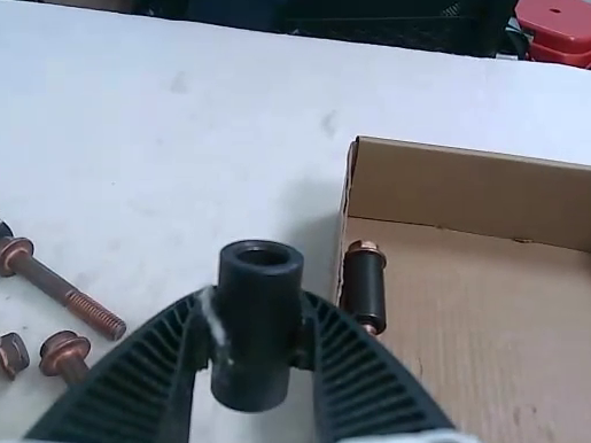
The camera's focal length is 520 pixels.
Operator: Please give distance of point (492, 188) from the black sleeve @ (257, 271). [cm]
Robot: 21.8
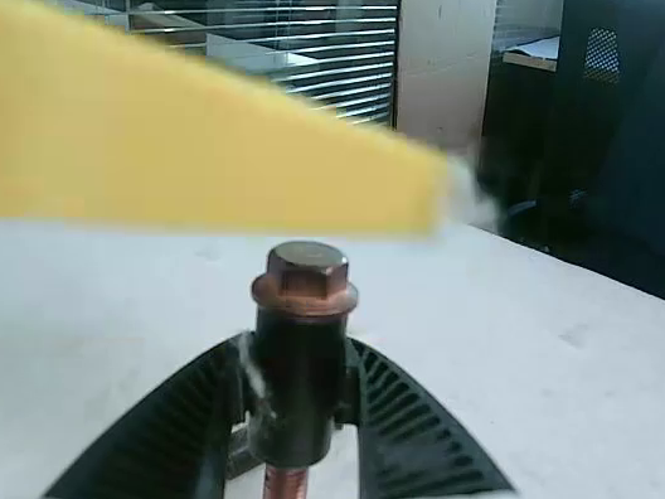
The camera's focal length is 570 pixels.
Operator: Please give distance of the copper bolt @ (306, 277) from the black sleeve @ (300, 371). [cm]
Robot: 2.0
